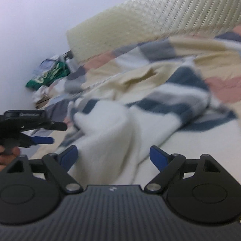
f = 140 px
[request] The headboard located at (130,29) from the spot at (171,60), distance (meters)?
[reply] Just about 0.567 m.
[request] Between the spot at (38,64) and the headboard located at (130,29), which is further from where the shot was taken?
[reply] Looks like the spot at (38,64).
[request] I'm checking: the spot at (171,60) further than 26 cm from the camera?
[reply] Yes
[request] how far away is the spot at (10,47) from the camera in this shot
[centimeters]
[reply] It's roughly 93.3 cm from the lens.
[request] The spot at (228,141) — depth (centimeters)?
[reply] Somewhere near 17.0 cm.
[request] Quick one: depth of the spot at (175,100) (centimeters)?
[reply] The spot at (175,100) sits about 28.8 cm away.
